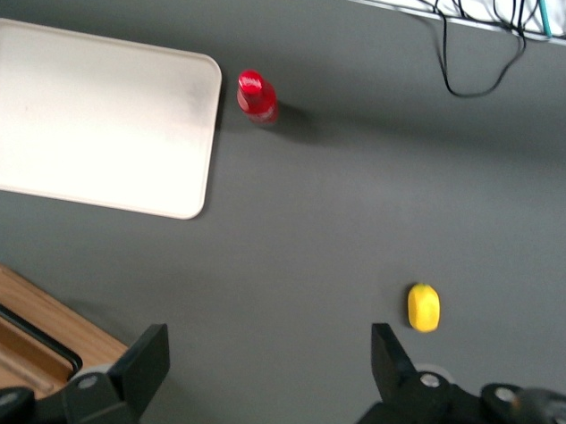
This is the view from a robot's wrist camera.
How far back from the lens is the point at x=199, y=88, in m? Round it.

It's roughly 0.56 m from the lens.

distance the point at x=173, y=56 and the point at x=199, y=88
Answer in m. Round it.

Best guess: 0.06 m.

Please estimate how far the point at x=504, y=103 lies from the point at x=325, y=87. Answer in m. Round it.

It comes to 0.30 m.

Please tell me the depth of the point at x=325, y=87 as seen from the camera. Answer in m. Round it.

0.56 m from the camera.

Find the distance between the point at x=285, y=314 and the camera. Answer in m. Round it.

Around 0.60 m.

